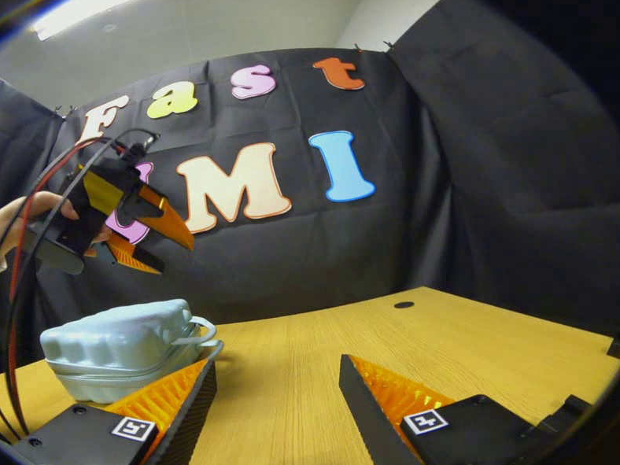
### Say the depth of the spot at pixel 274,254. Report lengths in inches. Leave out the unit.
33

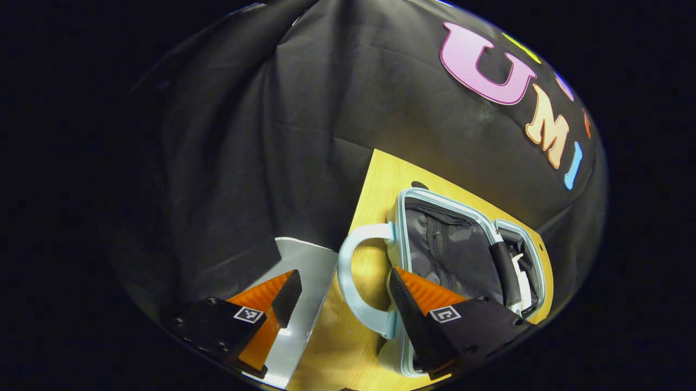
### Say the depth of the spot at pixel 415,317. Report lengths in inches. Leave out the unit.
3

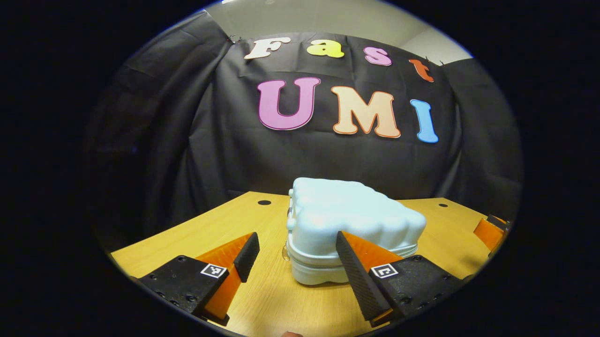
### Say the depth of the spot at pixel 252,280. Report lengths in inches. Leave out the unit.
7

